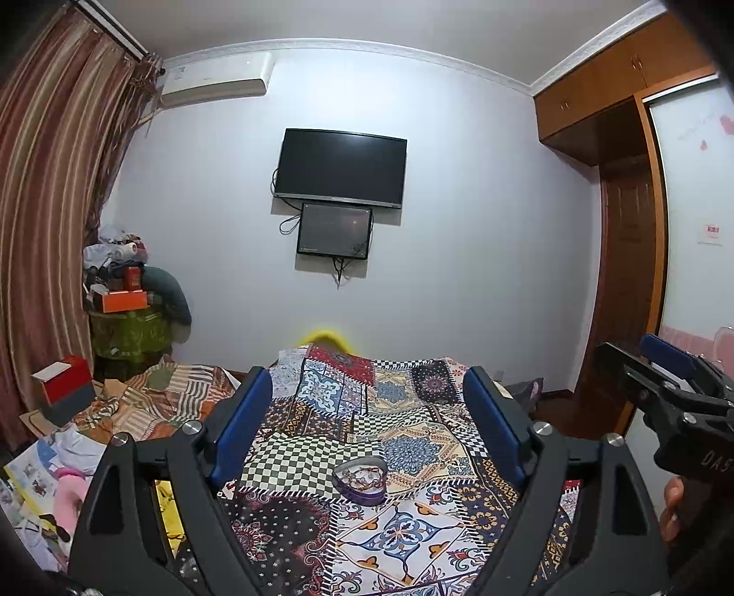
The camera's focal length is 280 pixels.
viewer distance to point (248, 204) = 1.5 m.
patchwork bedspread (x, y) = (413, 412)
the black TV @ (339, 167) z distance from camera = 1.5 m.
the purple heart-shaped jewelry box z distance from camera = 0.4 m.
